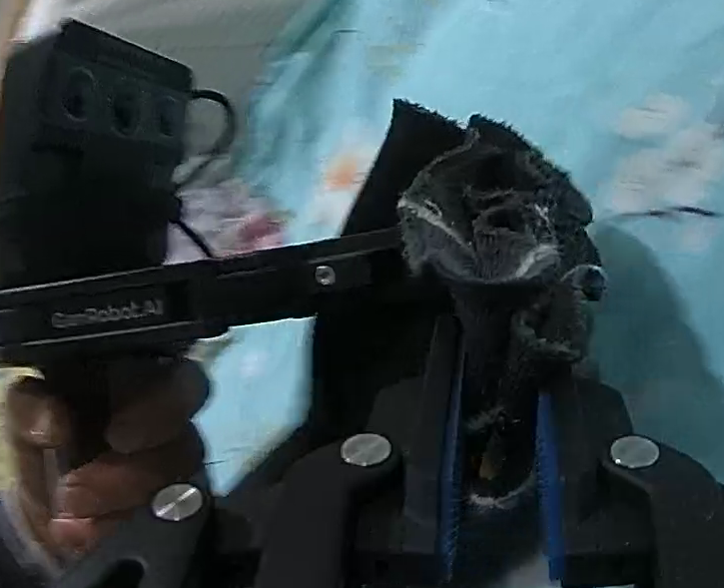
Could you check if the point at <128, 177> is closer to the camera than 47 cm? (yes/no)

yes

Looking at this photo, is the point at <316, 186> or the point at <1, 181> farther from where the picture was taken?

the point at <316, 186>

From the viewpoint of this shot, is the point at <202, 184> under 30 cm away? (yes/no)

no

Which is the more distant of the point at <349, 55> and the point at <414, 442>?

the point at <349, 55>

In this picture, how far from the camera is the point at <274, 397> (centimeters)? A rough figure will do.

~46 cm

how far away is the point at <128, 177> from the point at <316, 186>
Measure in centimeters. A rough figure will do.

~38 cm

